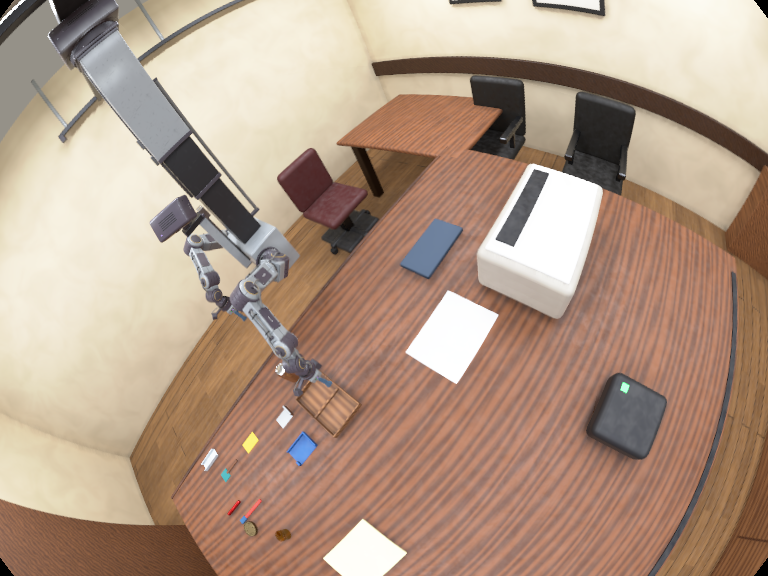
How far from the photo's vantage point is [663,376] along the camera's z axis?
2.275ft

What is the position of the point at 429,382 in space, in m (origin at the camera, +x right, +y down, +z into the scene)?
(0.176, 0.366, 1.043)

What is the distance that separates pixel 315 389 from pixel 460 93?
322.1 cm

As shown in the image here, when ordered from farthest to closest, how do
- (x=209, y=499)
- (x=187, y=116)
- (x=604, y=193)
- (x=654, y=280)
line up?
(x=187, y=116) > (x=604, y=193) > (x=209, y=499) > (x=654, y=280)

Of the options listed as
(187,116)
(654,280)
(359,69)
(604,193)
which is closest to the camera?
(654,280)

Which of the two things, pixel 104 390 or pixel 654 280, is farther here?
pixel 104 390

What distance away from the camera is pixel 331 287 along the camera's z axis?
144.2cm

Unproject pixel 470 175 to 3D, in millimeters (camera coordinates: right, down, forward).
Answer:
(523, -680, 1563)

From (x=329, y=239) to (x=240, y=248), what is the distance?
1.532 meters

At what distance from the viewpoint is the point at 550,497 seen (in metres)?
0.667

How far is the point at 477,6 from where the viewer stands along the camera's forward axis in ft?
5.078

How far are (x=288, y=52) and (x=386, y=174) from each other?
1.789 meters

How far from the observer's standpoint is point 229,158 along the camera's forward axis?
2.211 meters

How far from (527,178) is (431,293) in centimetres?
69.5

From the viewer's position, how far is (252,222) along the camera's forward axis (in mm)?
1072

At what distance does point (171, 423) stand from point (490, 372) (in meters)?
3.210

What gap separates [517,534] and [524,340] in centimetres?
74.8

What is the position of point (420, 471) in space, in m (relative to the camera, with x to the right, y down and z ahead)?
(0.133, 0.666, 0.872)

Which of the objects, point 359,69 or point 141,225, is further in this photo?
point 359,69

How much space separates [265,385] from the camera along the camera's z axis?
1.260m

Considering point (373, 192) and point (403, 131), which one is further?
point (373, 192)

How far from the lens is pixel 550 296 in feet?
2.924

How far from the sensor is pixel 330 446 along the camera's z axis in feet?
3.337
